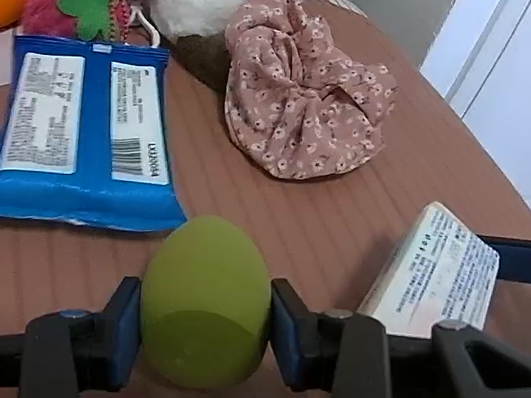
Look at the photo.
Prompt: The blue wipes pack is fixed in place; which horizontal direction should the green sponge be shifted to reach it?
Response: left

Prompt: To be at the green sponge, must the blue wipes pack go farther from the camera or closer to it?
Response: closer

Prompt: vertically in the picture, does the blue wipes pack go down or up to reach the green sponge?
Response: down

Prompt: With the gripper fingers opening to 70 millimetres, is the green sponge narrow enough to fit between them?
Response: Yes.

